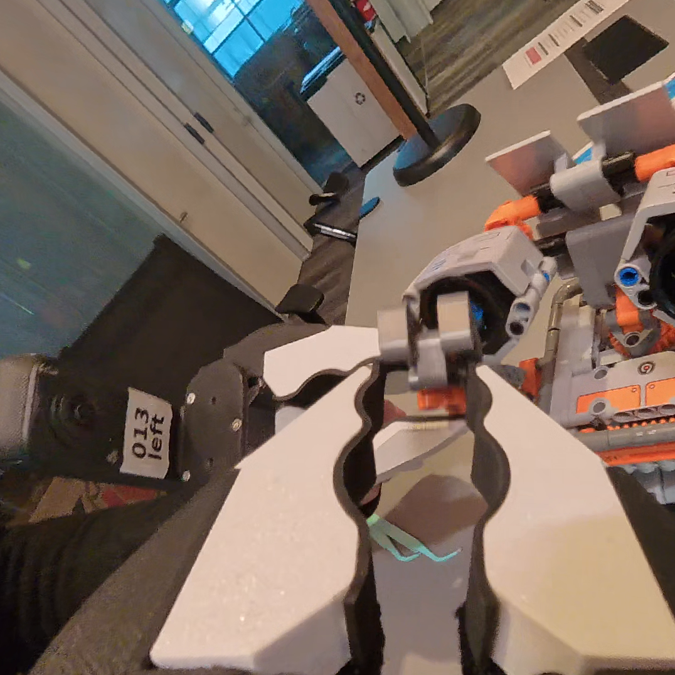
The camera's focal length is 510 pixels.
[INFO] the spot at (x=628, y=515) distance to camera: 0.07 m.
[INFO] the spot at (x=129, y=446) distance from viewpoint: 0.24 m.
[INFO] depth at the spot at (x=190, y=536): 0.08 m.
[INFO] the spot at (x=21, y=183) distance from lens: 2.92 m.
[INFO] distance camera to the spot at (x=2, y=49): 3.15 m.
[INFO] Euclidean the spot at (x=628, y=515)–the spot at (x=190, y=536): 0.07 m.
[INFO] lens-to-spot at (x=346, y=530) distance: 0.08 m.
